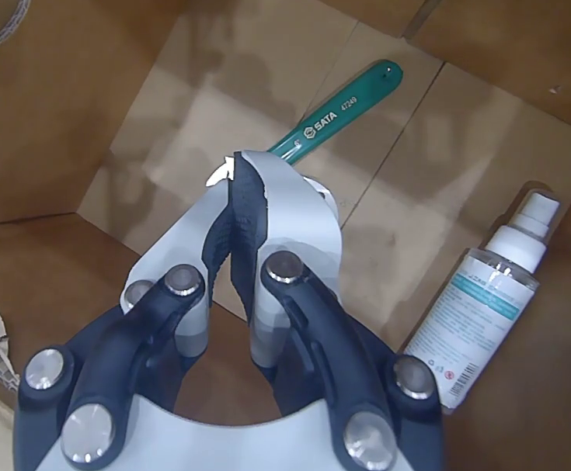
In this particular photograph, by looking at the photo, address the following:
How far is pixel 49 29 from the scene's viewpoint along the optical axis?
0.148m

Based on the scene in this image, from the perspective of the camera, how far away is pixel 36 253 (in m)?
0.187

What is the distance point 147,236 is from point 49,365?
210 millimetres

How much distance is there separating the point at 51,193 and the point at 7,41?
108 millimetres

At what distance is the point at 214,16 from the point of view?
0.796 feet

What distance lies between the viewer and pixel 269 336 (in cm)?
9.3

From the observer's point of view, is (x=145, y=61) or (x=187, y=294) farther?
(x=145, y=61)

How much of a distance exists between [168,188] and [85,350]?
0.671ft

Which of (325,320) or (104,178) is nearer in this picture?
(325,320)

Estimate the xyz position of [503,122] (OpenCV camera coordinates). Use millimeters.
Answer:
(140, -72, 247)

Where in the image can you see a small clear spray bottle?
(491, 291)

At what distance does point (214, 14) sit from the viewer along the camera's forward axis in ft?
0.795

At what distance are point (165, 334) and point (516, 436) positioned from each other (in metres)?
0.196

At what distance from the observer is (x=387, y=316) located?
0.895 ft

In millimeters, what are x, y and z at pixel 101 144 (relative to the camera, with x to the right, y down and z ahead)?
(-132, -62, 242)

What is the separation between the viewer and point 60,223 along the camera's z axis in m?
0.233

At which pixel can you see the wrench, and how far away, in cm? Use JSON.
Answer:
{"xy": [342, 106], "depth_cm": 24.0}

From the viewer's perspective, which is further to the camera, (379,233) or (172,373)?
(379,233)

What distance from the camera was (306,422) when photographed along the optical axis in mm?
66
